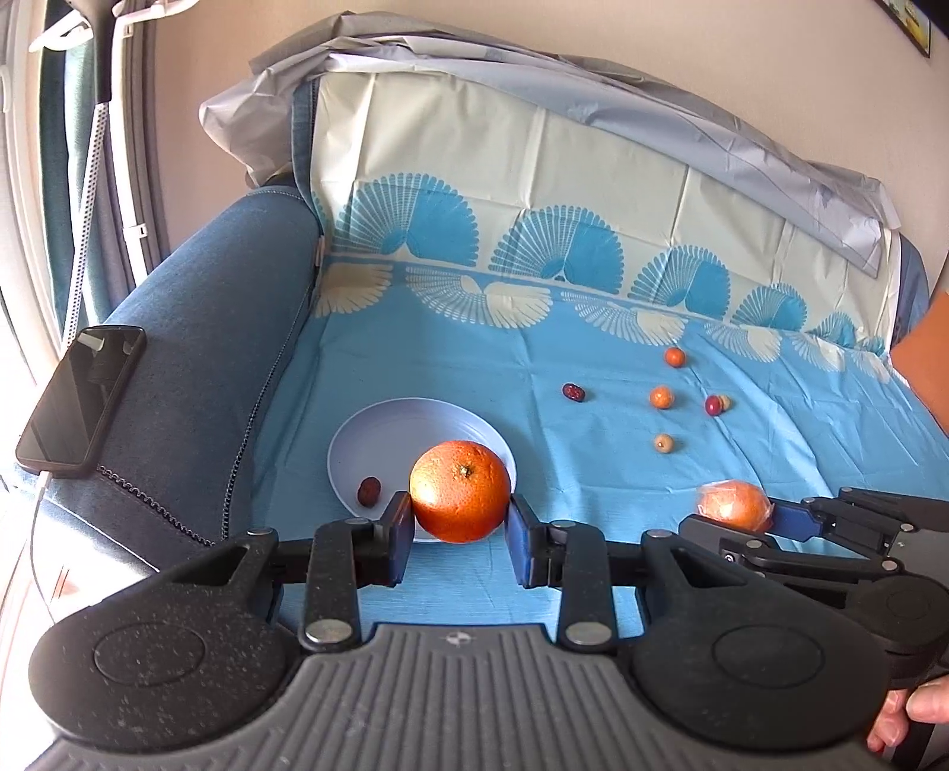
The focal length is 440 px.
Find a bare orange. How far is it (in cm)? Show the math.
Pixel: (459, 486)
Edges: (459, 440), (459, 542)
Span in the image = 542 - 440 = 102 px
Physical span ≈ 3.4 cm
Distance = focal length * physical span / span in the image = 440 * 3.4 / 102 = 14.7 cm
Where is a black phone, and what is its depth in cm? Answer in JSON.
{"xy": [87, 397], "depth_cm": 25.3}
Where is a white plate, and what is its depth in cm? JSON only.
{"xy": [380, 443], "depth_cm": 49.3}
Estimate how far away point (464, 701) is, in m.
0.05
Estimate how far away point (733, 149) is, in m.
0.70
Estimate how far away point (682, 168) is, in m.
0.73
